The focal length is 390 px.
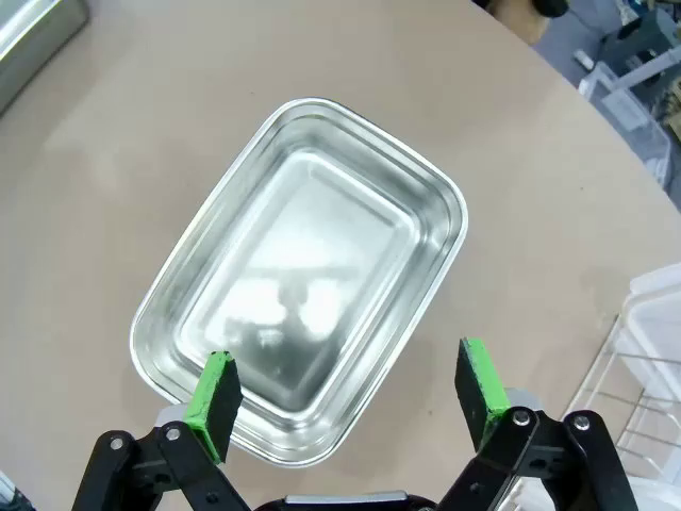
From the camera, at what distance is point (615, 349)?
27.7cm

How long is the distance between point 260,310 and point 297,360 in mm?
40

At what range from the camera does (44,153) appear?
0.755 feet

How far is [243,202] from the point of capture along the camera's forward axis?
248 millimetres

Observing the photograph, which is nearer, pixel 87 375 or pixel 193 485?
pixel 193 485

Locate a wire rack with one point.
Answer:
[628, 399]

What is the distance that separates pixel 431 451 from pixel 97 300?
0.258 metres

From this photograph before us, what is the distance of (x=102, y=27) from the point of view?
0.799ft

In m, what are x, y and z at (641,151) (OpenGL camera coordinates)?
(1.332, 0.490, -1.296)

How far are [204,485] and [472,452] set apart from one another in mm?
243

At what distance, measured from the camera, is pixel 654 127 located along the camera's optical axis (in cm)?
130.7

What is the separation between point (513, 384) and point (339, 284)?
0.503 feet

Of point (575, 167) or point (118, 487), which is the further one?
point (575, 167)

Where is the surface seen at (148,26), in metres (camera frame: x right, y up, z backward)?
(-0.158, 0.195, -0.249)

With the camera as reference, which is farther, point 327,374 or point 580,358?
point 580,358

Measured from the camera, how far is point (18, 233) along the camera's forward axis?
0.730ft

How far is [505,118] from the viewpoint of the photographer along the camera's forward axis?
0.283 metres

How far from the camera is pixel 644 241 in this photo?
297mm
